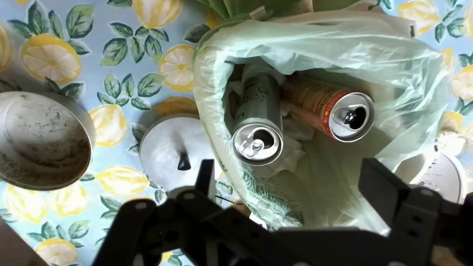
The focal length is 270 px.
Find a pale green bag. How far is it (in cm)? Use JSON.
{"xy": [390, 65], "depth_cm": 22.3}
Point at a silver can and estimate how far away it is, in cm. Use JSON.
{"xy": [257, 139], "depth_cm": 27.7}
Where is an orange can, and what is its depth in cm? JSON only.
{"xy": [332, 107], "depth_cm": 27.5}
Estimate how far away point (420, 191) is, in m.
0.117
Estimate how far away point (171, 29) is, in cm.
41.4
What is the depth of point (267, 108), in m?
0.295
